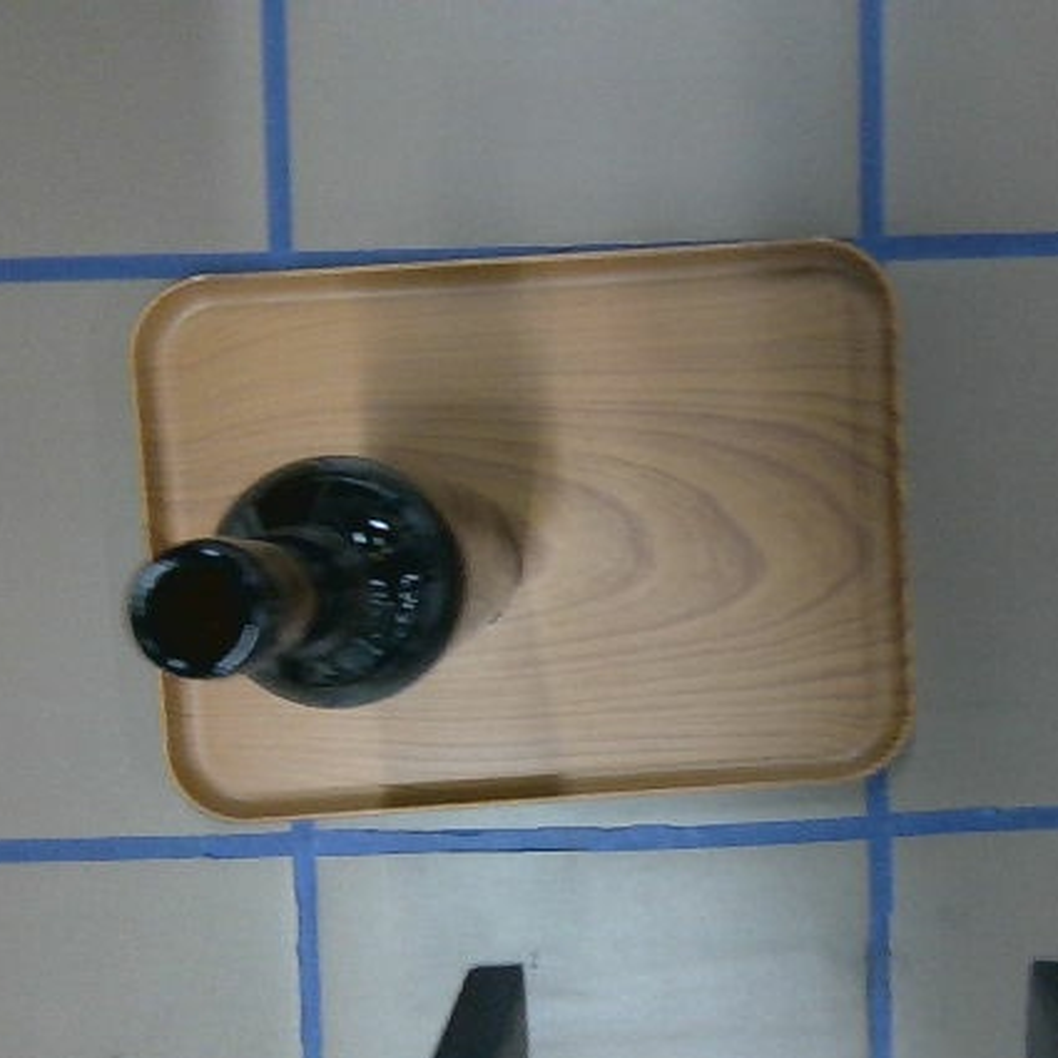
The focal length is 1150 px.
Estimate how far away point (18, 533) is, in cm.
47.7
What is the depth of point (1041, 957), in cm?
49.8
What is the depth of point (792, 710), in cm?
48.5
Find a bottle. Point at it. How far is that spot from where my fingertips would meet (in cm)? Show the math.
Where the fingertips would meet: at (773, 1014), depth ≈ 16.0 cm
Bottle: at (337, 583), depth ≈ 28.2 cm
Ahead = object depth − fingertip depth = 28.2 − 16.0 = 12.2 cm
Right of the fingertips ≈ -9.8 cm
Down from the fingertips ≈ -6.1 cm
Straight-line distance = √(ahead² + right² + down²) = √(12.2² + (-9.8)² + (-6.1)²) = 16.8 cm
